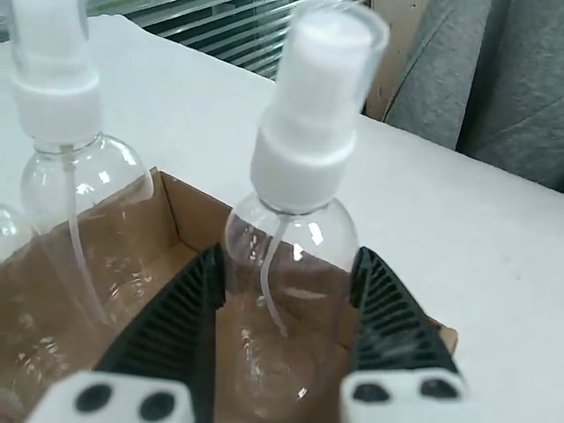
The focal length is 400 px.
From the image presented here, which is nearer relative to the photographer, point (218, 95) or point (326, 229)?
point (326, 229)

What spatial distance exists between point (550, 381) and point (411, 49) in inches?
9.72

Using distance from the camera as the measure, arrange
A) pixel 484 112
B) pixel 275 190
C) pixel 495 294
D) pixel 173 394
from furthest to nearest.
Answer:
1. pixel 484 112
2. pixel 495 294
3. pixel 275 190
4. pixel 173 394

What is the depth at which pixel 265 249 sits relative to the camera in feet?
0.388

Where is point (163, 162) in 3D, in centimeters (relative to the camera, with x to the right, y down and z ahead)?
(-9.4, -3.6, 29.4)

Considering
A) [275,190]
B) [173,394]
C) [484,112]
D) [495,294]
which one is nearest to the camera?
[173,394]

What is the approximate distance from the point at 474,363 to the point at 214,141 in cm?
23.3

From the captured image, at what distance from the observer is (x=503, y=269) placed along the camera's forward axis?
0.764 ft

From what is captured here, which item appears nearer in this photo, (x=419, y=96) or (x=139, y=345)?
(x=139, y=345)

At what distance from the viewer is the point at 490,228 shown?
0.837 feet

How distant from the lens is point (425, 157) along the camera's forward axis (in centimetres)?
30.9

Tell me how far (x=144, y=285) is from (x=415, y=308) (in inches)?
6.00

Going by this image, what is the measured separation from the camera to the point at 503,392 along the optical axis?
0.594 feet

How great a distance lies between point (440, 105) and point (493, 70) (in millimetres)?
44

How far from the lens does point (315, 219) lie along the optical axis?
11.4cm

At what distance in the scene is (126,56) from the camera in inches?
16.00

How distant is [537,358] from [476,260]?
61mm

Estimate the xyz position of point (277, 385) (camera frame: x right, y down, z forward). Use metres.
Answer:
(-0.005, 0.070, 0.161)

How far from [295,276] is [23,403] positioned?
0.135 m

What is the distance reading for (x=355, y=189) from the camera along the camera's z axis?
11.00 inches

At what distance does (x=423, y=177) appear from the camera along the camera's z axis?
291 millimetres

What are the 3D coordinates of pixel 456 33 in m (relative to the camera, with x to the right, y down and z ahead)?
(0.120, -0.128, 0.288)
